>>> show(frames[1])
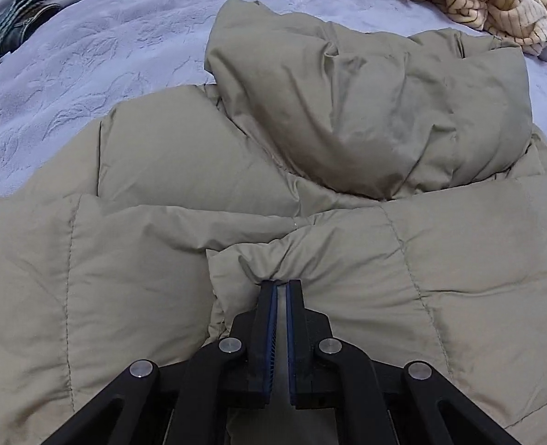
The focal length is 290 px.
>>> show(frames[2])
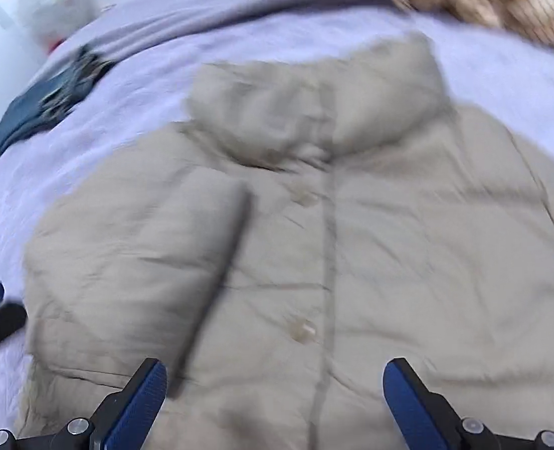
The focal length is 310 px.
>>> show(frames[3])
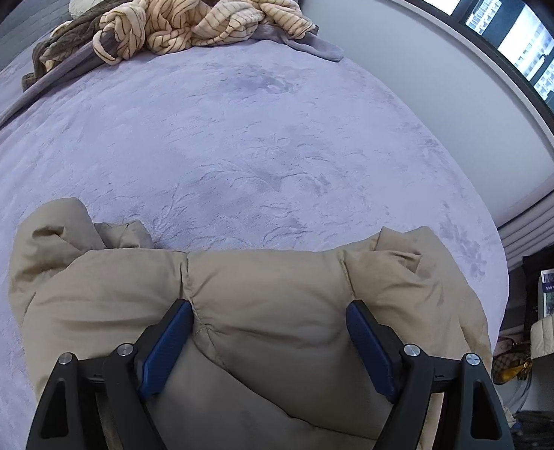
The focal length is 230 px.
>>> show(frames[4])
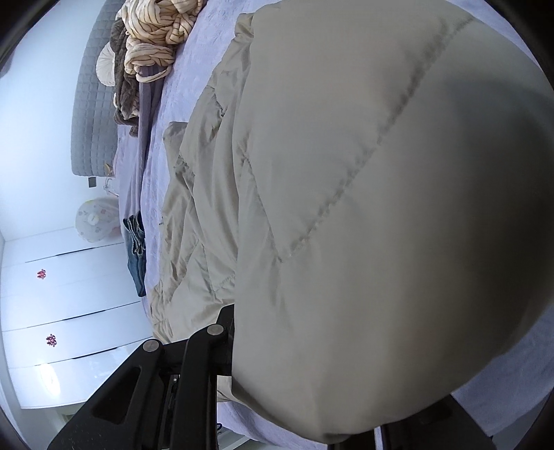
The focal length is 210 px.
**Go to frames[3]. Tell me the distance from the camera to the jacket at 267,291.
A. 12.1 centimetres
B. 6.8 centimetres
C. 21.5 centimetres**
A

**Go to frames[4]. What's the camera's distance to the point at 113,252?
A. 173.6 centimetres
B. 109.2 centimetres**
A

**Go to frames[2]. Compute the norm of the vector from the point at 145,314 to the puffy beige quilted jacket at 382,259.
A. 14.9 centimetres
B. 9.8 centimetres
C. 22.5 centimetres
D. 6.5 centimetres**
A

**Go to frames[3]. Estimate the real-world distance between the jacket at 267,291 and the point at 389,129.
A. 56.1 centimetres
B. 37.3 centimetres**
B

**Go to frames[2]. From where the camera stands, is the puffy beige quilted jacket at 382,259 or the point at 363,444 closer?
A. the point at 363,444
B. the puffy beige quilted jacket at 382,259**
A

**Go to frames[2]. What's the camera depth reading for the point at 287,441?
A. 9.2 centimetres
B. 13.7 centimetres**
B

